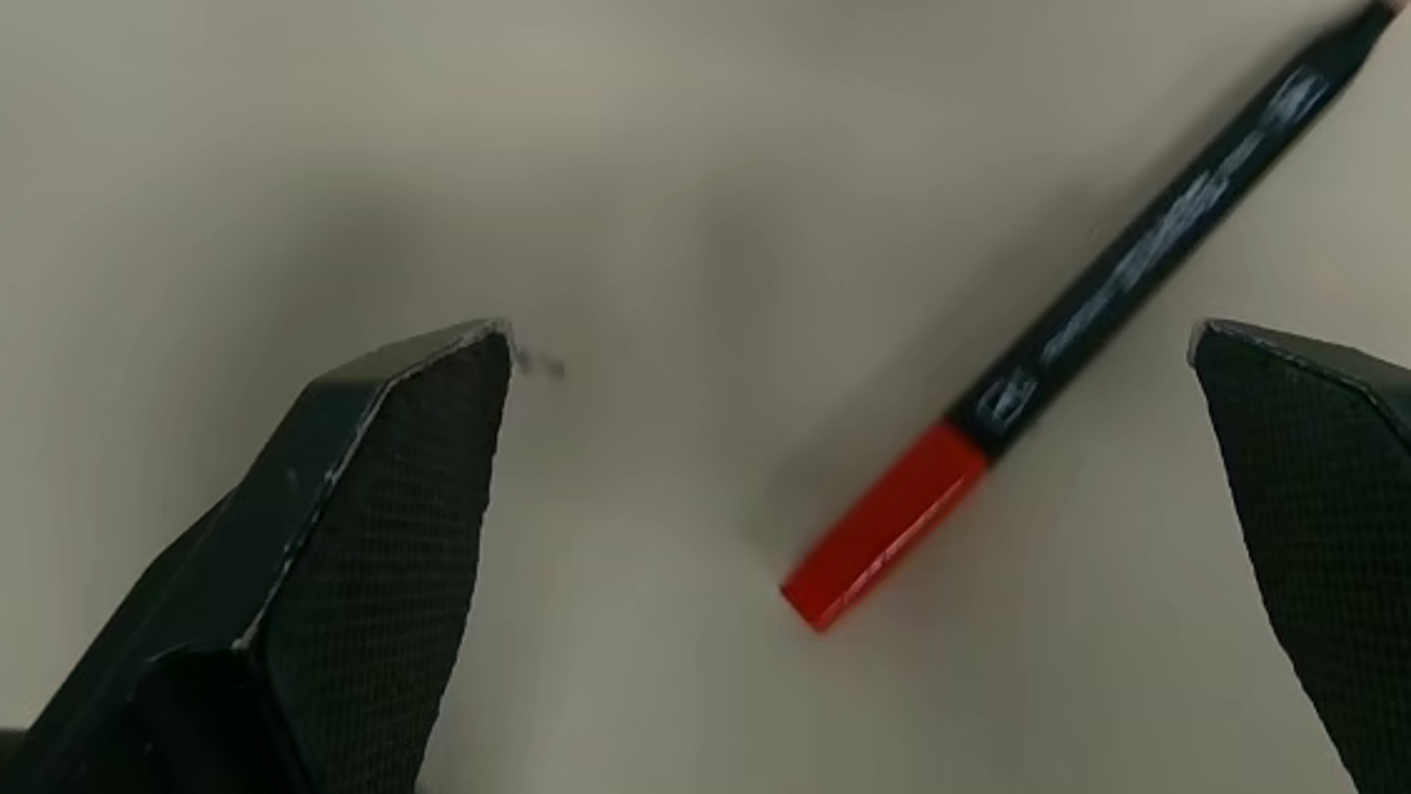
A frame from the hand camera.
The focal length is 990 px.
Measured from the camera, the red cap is 14.1 cm away.
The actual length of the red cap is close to 3.4 cm.
